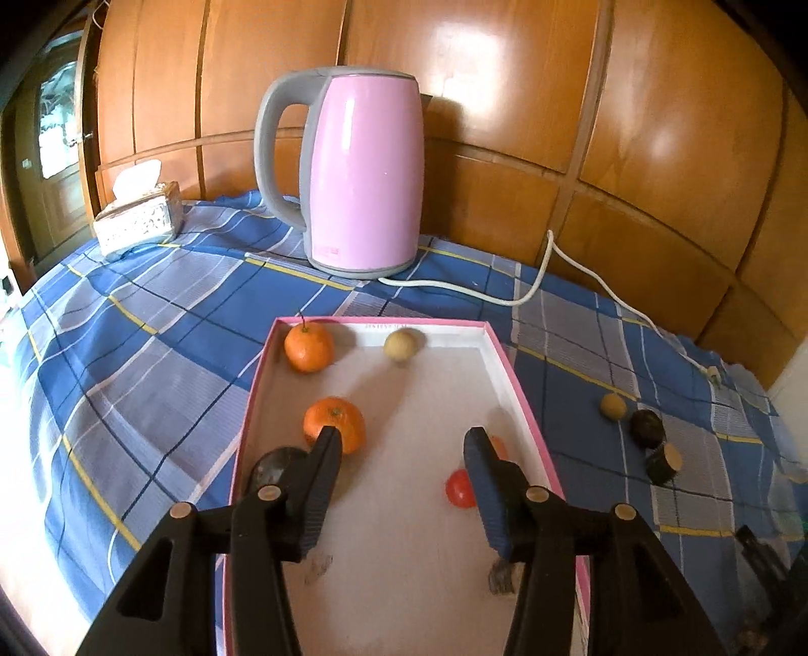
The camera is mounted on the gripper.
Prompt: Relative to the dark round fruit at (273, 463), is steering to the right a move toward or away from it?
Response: away from

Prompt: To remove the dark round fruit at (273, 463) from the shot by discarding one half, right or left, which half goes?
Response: left

